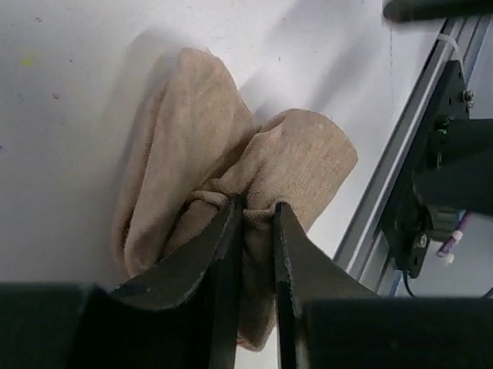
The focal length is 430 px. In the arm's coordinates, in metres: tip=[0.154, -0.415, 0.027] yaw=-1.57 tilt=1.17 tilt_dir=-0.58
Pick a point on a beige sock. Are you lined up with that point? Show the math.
Beige sock: at (288, 156)
Going straight down, the gripper lands at: (216, 205)
Offset right in the picture: about 0.003 m
Offset up in the picture: about 0.019 m
Picture right, in the arm's axes = (cos(yaw), sin(yaw)) = (cos(-1.57), sin(-1.57)) = (0.001, -1.000)
Picture up, in the arm's axes = (-sin(yaw), cos(yaw)) = (1.000, 0.001)
Move = offset right * picture right + offset up * picture up = 0.003 * (0.001, -1.000) + 0.019 * (1.000, 0.001) = (0.019, -0.003) m
New position = tip + move = (0.154, -0.415) + (0.019, -0.003) = (0.173, -0.418) m
Length of the move = sqrt(0.019^2 + (-0.003)^2) = 0.019 m
Lined up (within 0.02 m)? 0.019 < 0.02, so yes
